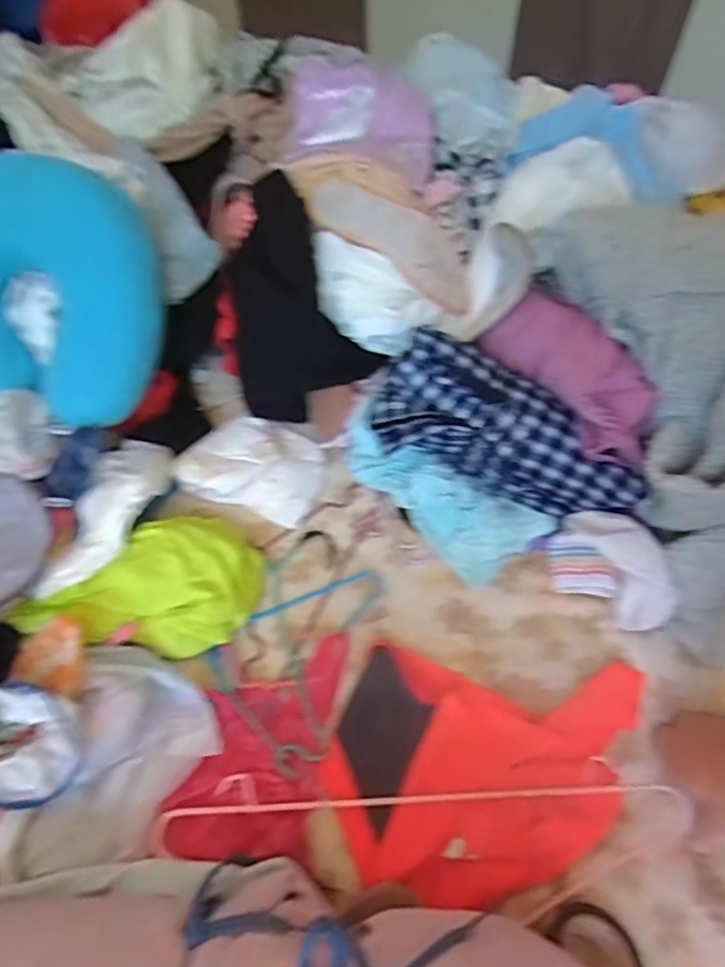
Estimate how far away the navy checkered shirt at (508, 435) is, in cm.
61.6
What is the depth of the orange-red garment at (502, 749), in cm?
53.1
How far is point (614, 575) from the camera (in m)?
0.580
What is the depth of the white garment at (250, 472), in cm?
70.3
